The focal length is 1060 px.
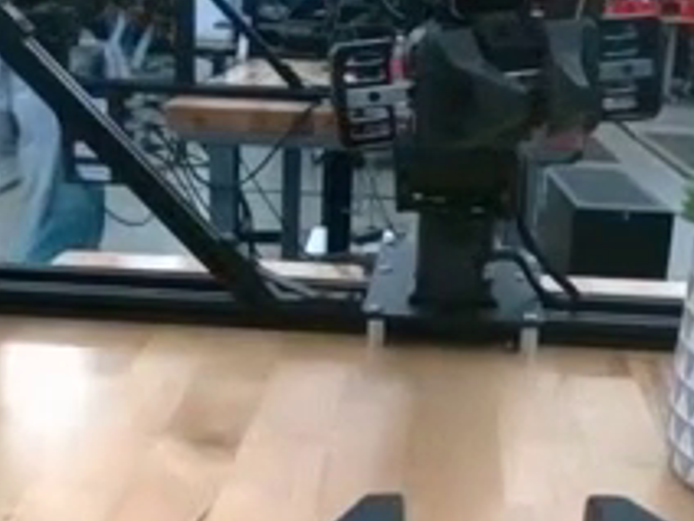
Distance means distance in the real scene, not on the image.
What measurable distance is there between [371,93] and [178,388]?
21.7cm

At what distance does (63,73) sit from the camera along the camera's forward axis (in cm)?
77.0

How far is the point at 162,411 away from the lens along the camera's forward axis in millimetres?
622

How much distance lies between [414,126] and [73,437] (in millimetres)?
252

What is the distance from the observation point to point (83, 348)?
0.728 metres

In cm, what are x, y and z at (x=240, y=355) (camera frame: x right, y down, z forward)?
(-7.1, 6.5, 71.9)

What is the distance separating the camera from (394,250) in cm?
83.4

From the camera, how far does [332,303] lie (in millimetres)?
770

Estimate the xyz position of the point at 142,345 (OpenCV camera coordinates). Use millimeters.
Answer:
(-139, 59, 731)

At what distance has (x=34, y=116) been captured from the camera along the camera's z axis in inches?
32.82

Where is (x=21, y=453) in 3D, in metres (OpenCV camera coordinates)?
(-0.172, 0.103, 0.564)

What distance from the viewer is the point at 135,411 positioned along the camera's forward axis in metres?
0.621

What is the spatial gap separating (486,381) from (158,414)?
208 mm

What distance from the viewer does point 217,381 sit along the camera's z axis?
671 millimetres

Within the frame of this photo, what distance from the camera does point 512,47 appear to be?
22.87 inches
